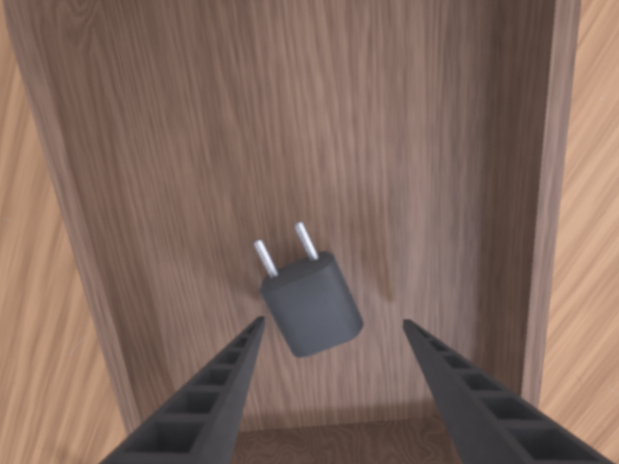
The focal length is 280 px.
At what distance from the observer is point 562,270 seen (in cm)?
13.6

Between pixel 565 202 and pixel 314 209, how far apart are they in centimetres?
11.6

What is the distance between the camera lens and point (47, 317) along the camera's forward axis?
0.14 m

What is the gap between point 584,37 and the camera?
0.11 m

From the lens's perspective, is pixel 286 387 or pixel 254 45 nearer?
pixel 254 45

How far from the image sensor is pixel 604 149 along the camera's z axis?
0.12 m

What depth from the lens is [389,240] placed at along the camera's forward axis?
130 millimetres

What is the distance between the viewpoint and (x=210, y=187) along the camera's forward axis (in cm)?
12.6

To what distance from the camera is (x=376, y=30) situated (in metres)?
0.11

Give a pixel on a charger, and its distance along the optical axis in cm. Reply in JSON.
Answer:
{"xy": [309, 299], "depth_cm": 11.5}

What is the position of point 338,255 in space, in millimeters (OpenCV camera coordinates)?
(14, 11, 132)

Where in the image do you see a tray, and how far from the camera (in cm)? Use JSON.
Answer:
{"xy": [331, 142], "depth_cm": 12.1}

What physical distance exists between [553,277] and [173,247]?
0.18 meters

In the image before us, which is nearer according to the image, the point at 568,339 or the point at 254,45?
the point at 254,45

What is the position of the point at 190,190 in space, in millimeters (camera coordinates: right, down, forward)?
(-53, -19, 126)

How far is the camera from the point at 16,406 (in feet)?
0.52

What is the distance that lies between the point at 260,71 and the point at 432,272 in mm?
117

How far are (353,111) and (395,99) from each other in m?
0.02
